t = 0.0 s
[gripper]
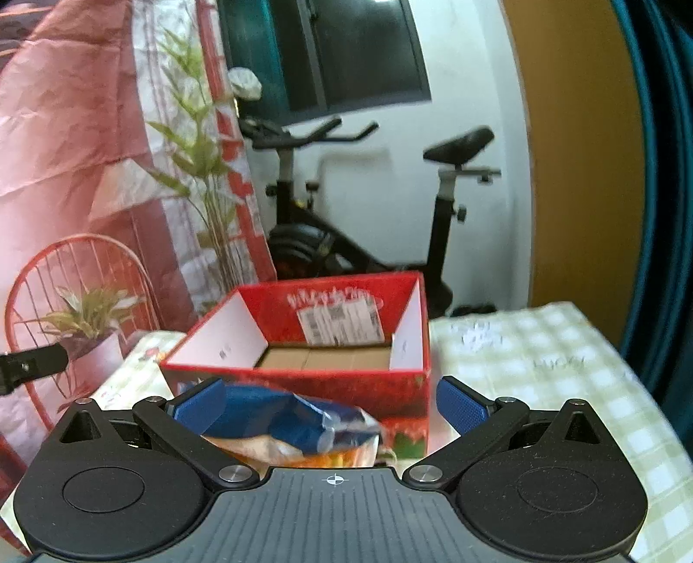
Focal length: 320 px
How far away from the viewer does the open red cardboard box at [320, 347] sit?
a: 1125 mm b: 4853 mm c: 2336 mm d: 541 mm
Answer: d
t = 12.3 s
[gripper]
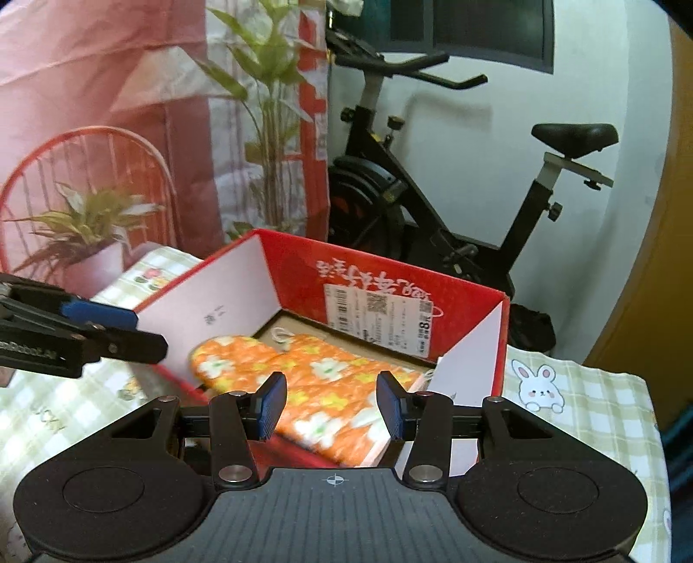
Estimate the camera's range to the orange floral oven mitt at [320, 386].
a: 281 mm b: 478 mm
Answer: a
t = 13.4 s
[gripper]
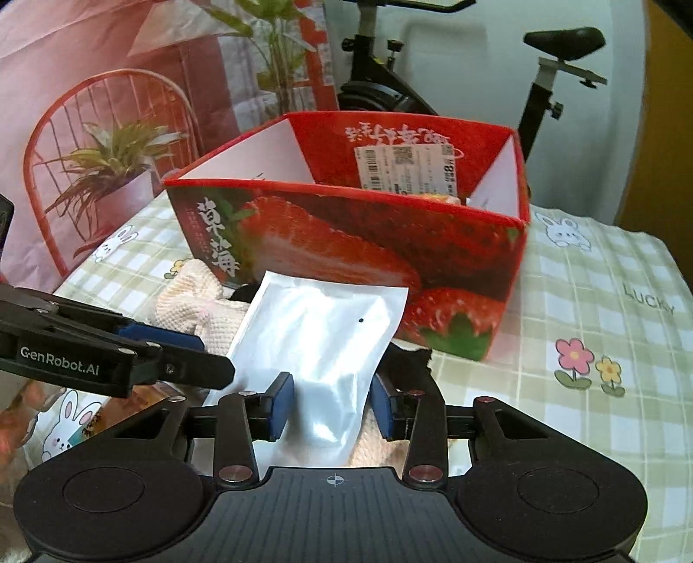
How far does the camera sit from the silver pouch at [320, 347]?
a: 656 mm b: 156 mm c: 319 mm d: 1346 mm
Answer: b
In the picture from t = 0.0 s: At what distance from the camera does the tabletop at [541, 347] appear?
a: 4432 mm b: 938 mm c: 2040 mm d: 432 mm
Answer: d
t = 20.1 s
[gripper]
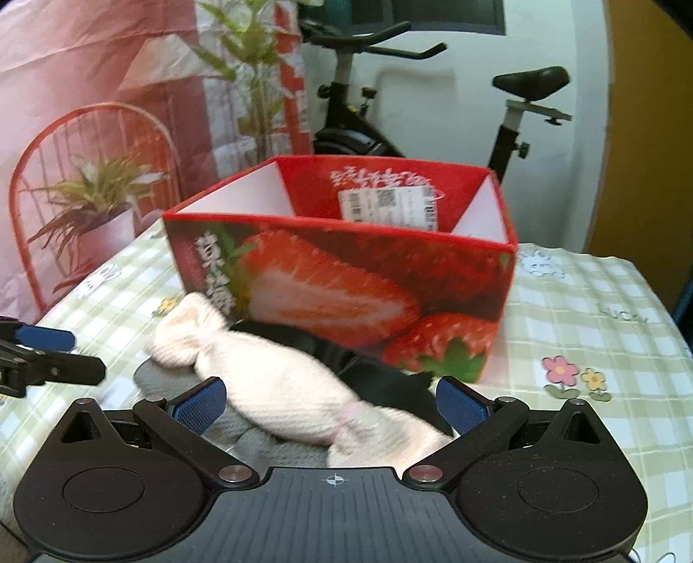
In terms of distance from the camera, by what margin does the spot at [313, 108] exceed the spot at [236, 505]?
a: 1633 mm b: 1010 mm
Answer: b
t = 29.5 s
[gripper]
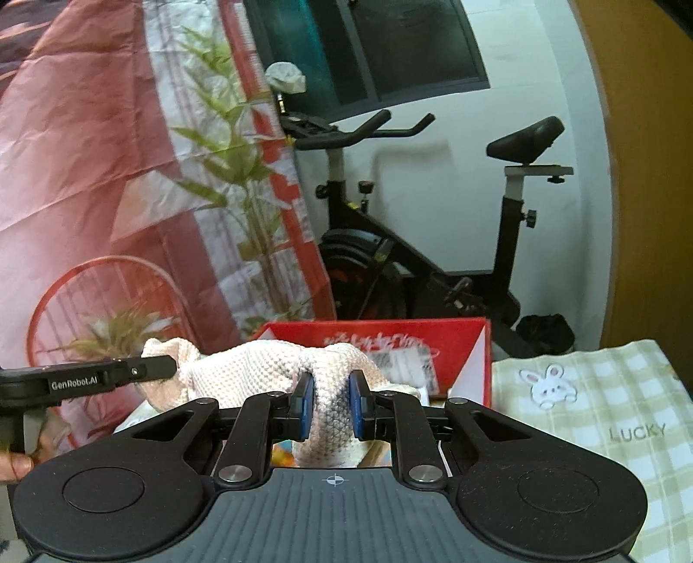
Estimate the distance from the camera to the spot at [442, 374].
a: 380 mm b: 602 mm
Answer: a
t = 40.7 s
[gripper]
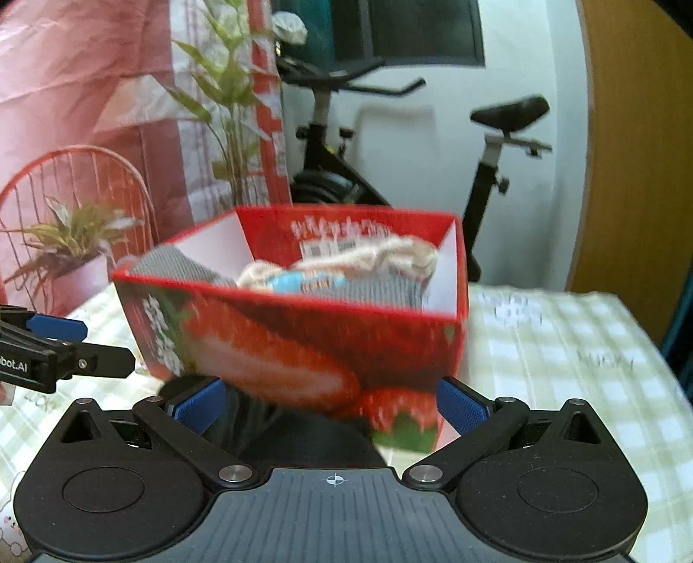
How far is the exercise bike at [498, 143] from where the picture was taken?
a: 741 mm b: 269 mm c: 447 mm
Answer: a
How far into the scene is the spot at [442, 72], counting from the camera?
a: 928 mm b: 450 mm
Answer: a
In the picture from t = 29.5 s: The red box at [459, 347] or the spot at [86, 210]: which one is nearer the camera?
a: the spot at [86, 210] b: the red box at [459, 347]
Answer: b
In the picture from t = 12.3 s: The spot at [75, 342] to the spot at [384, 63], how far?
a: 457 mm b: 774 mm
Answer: b
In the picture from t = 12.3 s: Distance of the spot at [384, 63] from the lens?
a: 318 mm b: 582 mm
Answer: b
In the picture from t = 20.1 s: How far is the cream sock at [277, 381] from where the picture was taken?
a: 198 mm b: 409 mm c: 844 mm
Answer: a
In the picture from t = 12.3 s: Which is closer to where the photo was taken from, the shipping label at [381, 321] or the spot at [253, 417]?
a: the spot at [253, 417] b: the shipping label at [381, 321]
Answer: a
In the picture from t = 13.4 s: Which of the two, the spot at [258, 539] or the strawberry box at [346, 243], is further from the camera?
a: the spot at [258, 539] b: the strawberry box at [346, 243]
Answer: b
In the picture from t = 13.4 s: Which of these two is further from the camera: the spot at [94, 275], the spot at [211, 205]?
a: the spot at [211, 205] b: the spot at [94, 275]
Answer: b
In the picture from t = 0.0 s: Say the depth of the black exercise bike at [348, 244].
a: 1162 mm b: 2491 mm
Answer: a
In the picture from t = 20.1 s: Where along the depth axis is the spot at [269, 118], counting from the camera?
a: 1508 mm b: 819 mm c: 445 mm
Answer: b
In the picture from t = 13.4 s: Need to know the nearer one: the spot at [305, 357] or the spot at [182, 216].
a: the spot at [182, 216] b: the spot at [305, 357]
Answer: b
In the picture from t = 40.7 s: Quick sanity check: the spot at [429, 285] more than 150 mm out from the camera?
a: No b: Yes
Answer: b
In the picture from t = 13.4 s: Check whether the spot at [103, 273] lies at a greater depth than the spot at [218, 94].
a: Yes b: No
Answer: b
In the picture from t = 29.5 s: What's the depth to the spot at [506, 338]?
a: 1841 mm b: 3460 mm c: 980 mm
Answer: c
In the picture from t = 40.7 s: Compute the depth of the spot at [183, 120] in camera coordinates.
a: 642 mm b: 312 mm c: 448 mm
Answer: a
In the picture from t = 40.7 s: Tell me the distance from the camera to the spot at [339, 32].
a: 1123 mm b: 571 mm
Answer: a
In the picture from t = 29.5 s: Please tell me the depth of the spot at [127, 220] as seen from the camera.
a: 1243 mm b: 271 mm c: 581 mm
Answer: c
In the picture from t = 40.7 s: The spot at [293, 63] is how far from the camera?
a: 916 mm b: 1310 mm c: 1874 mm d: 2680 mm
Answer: a
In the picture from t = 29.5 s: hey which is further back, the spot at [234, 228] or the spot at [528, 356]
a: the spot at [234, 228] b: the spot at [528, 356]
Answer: b
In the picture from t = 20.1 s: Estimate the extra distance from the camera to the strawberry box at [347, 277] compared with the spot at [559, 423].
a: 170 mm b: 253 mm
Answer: a
